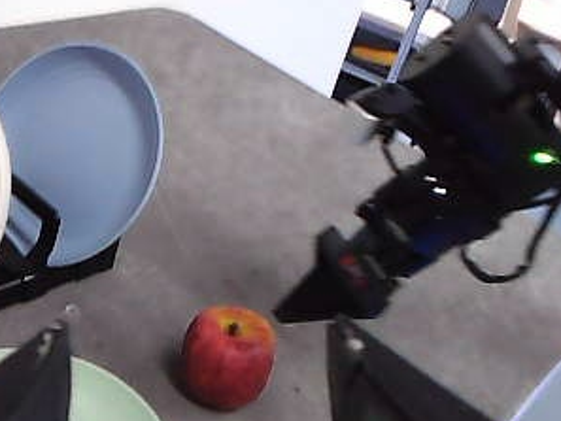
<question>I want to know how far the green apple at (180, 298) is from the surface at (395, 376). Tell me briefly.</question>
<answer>I can't spot any green apple.</answer>
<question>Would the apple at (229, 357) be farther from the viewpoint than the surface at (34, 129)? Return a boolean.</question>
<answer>false</answer>
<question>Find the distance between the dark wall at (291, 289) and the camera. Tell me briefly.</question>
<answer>I can't answer that: there isn't a dark wall in the photo.</answer>
